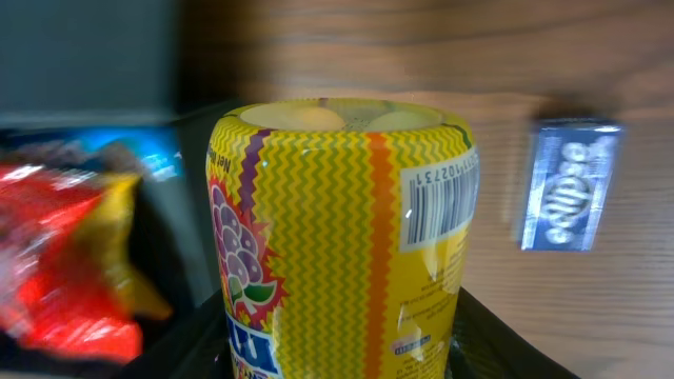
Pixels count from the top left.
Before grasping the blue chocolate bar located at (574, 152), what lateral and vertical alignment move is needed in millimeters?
125 millimeters to the right, 15 millimeters up
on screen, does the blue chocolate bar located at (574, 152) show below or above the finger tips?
above
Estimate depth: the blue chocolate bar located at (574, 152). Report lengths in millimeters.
177 millimeters
